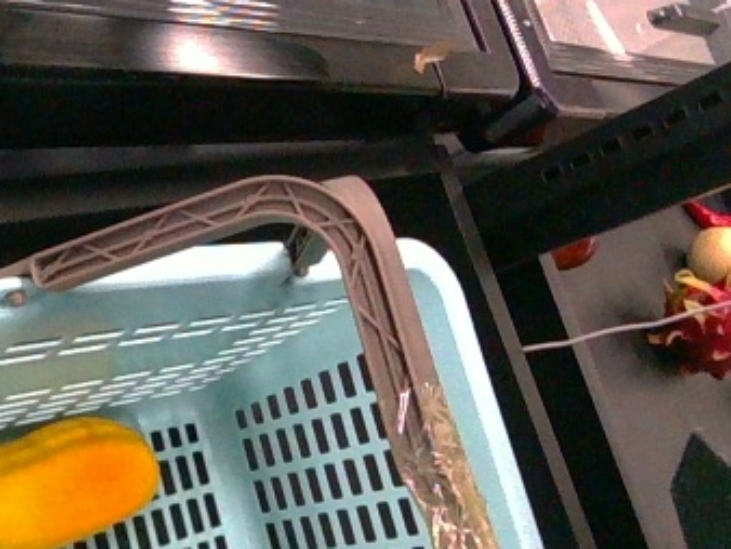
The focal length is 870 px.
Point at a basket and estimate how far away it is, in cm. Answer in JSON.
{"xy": [264, 448], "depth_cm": 55.6}
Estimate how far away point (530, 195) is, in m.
0.707
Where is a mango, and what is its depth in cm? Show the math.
Location: (59, 487)
Opposite edges: (36, 429), (76, 541)
Apparent span = √((76 - 36)² + (541 - 429)²) = 119 px
Actual span ≈ 6.2 cm
Depth = focal length · actual span / apparent span = 870 · 6.2 / 119 = 45.3 cm
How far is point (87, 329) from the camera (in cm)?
34.2
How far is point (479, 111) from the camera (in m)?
0.677
